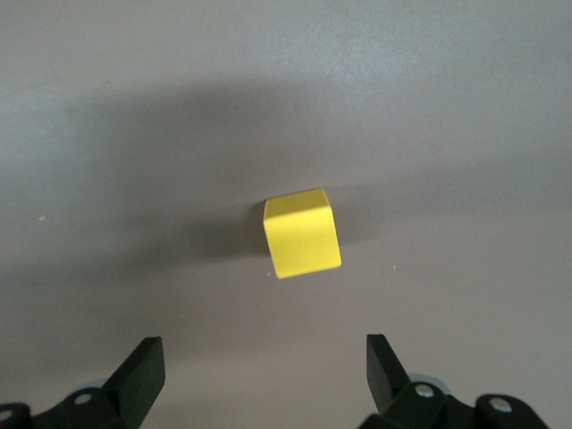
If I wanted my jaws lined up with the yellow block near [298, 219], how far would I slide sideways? 1.9 cm to the right.
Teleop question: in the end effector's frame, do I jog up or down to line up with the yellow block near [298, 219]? Up.
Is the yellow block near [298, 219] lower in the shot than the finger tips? No.
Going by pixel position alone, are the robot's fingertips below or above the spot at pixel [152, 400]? Above.
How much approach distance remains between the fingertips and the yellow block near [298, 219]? 9.1 cm forward.
